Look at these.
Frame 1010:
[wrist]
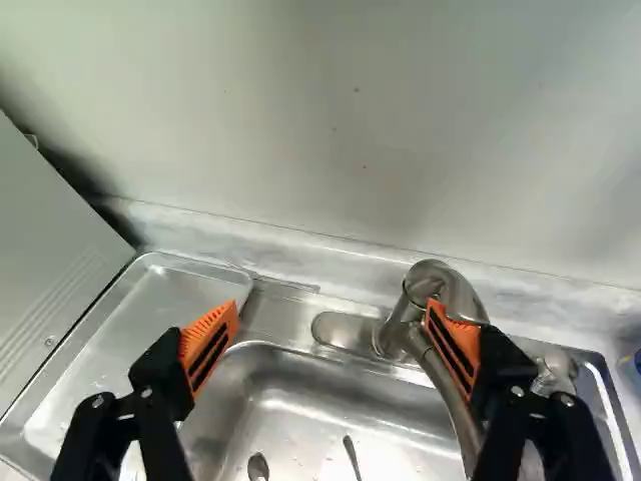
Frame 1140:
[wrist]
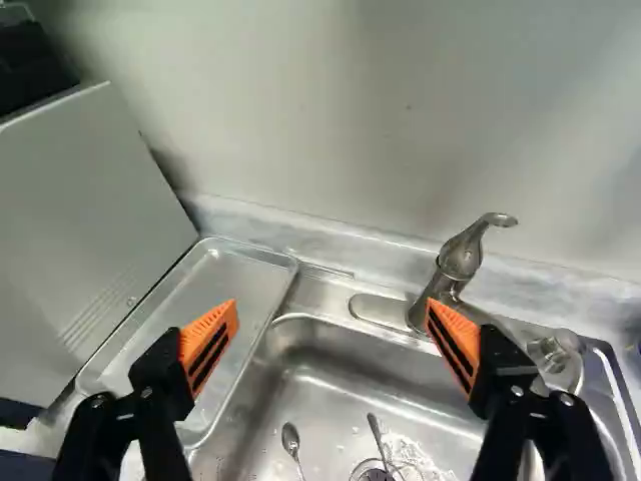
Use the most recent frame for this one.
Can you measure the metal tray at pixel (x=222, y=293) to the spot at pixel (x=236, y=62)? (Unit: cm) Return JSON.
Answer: {"value_cm": 37.2}
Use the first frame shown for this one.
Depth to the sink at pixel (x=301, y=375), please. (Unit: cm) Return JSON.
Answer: {"value_cm": 43.5}
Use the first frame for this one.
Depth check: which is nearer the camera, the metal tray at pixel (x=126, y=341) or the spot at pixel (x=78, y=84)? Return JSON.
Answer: {"value": "spot at pixel (x=78, y=84)"}
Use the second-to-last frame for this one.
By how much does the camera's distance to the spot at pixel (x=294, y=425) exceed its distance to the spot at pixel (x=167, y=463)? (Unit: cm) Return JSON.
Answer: {"value_cm": 39.0}
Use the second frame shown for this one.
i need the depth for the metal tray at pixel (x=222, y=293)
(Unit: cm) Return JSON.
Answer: {"value_cm": 46.3}
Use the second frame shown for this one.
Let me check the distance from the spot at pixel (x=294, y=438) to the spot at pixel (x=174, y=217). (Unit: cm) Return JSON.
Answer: {"value_cm": 49.3}
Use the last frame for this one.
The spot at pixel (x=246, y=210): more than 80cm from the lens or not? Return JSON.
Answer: {"value": false}
